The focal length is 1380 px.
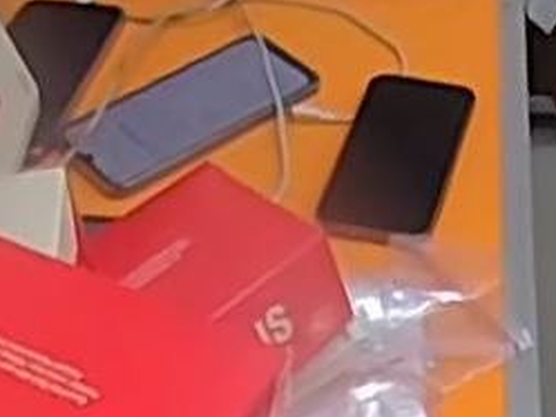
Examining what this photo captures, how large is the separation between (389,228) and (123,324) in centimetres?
33.6

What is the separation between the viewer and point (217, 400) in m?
0.494

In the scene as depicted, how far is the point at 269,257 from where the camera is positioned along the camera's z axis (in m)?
0.709

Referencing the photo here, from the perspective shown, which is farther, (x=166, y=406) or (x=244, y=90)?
(x=244, y=90)

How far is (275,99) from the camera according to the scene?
915 millimetres

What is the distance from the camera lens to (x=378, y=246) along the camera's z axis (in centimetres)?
81.7

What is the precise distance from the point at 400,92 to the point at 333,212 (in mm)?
115

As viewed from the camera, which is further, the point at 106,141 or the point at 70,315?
the point at 106,141

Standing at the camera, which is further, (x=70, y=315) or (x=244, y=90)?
(x=244, y=90)

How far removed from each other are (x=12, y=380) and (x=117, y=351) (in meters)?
0.039

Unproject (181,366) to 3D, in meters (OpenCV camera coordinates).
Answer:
(-0.035, 0.058, 0.504)

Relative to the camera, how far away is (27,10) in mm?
1015

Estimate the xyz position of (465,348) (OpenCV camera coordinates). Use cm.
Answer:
(10.3, 7.7, 75.4)

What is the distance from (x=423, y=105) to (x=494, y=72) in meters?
0.057

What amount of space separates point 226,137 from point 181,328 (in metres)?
0.381

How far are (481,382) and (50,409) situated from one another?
1.015 ft

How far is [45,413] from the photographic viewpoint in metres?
0.488

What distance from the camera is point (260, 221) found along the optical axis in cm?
72.7

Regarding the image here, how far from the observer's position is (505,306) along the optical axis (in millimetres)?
778

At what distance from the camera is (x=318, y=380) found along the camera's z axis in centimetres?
73.8

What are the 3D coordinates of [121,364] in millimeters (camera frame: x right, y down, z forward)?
(-57, 57, 504)
